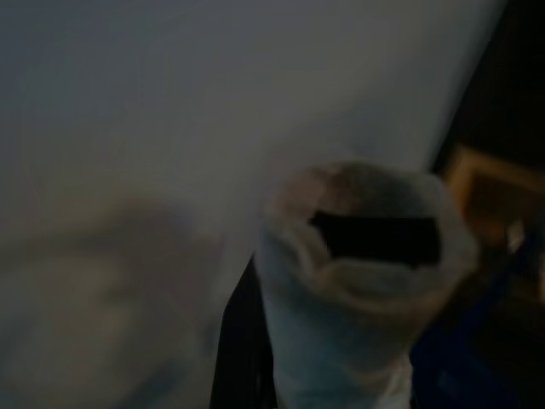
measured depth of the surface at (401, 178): 7 cm.
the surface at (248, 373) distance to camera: 6 cm.
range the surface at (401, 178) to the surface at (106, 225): 19 cm.
